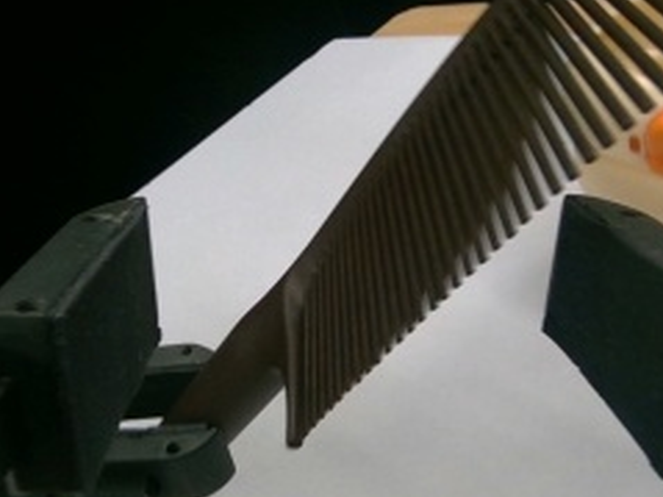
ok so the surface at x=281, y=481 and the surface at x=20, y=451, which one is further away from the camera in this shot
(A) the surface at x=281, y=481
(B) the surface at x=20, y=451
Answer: A
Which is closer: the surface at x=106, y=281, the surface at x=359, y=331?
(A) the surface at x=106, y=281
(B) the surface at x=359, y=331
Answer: A
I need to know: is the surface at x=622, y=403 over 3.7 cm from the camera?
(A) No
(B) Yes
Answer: B
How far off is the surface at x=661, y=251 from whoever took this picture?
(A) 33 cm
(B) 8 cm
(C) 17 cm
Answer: B
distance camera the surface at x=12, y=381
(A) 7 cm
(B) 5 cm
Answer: A
